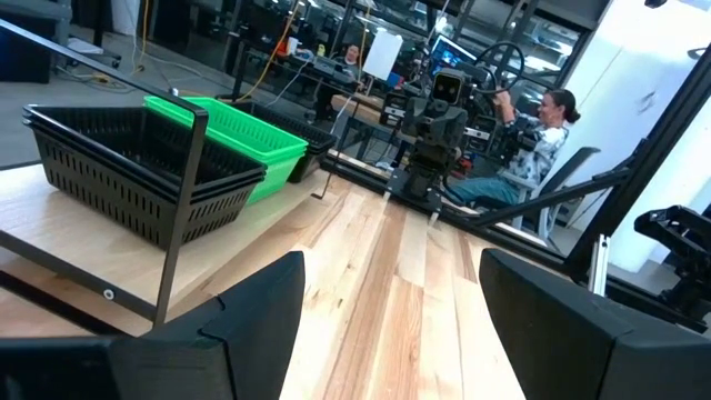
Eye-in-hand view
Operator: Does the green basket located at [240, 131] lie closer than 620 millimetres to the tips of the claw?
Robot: yes
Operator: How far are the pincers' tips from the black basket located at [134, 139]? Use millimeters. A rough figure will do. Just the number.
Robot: 365
